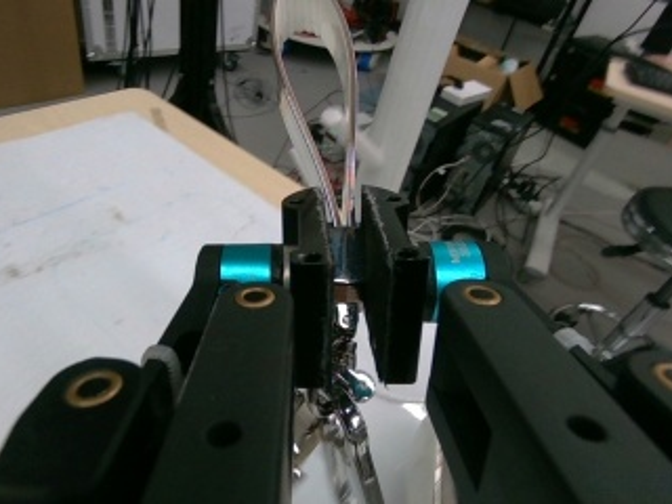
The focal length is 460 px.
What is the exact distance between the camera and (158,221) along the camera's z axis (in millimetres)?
410

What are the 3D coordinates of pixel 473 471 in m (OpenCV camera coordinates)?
(0.020, 0.032, 0.068)

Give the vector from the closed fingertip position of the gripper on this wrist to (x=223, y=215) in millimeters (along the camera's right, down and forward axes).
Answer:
(-110, -42, 324)

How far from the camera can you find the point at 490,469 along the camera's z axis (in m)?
0.061

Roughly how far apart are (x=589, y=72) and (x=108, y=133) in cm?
258.9

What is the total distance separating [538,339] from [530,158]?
2.303 m

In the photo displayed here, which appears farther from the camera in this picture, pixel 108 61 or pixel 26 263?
pixel 108 61

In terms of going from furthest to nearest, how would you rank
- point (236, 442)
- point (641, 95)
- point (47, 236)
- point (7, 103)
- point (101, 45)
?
point (101, 45) → point (7, 103) → point (641, 95) → point (47, 236) → point (236, 442)

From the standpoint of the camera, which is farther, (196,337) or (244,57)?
(244,57)

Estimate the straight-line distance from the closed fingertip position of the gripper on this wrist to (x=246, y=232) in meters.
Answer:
0.326

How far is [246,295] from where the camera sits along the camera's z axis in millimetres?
75

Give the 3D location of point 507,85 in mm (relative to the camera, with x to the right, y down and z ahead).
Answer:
(822, -807, 2259)

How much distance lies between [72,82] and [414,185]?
1.427 metres

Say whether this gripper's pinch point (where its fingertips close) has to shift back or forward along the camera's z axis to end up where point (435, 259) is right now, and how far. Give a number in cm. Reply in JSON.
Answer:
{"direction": "back", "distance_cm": 2.3}

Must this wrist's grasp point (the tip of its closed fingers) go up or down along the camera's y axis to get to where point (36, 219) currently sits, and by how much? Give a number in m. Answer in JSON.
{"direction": "up", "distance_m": 0.035}

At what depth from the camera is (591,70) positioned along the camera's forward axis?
7.887ft

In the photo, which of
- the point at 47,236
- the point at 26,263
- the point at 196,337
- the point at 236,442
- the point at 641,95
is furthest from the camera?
the point at 641,95

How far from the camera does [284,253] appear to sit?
0.309 ft

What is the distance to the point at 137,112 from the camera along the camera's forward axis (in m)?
0.582

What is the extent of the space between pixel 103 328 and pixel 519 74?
245.1 cm

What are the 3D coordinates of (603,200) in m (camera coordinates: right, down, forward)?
(1.162, -0.224, 2.066)

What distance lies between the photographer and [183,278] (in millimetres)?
365

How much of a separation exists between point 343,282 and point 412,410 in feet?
0.744

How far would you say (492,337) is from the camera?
66mm

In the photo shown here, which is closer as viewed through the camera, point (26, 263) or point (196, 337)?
point (196, 337)

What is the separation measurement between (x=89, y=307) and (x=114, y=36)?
6.517 feet

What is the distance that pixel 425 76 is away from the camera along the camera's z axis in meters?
0.175
